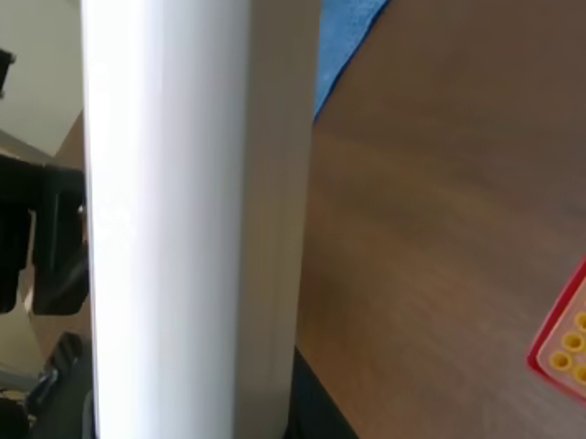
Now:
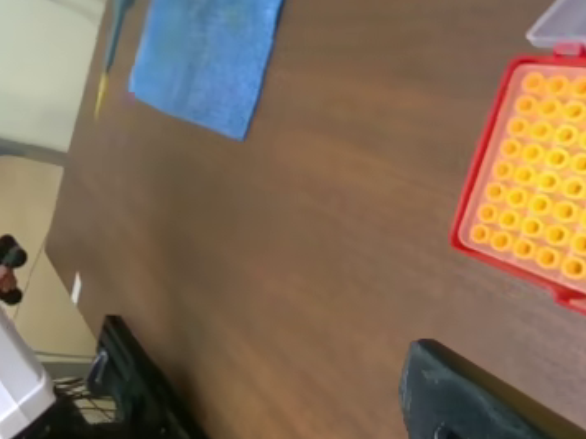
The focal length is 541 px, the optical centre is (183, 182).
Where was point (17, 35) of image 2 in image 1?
[22, 22]
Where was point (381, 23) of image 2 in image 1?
[449, 120]
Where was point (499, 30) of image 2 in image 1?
[579, 160]
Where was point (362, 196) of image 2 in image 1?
[396, 283]
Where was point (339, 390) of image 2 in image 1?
out of view
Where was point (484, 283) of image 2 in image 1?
[521, 406]
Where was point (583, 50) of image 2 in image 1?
out of view
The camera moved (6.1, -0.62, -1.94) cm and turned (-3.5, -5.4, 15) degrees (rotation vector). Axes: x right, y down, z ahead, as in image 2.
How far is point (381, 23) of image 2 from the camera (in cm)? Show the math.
Same point in image 1: (449, 120)
Lens distortion: small
With the camera's turn undone = (449, 120) rotated by (3.5, 5.4, -15) degrees = (487, 4)
Shift in x = 487 - 381 = 106 px
Pixels from centre = 487 - 183 = 304 px
Depth = (focal length * move right - pixels from centre * move ahead) / shift = (541 * 6.1 - 304 * (-1.94)) / 106 = (3300.1 - (-589.76)) / 106 = 3889.86 / 106 = 36.7 cm
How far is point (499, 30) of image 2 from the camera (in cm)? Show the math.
Same point in image 1: (579, 160)
Lens distortion: small
With the camera's turn undone = (579, 160) rotated by (3.5, 5.4, -15) degrees = (642, 6)
Shift in x = 642 - 499 = 143 px
Pixels from centre = 642 - 183 = 459 px
Depth = (focal length * move right - pixels from centre * move ahead) / shift = (541 * 6.1 - 459 * (-1.94)) / 143 = (3300.1 - (-890.46)) / 143 = 4190.56 / 143 = 29.3 cm
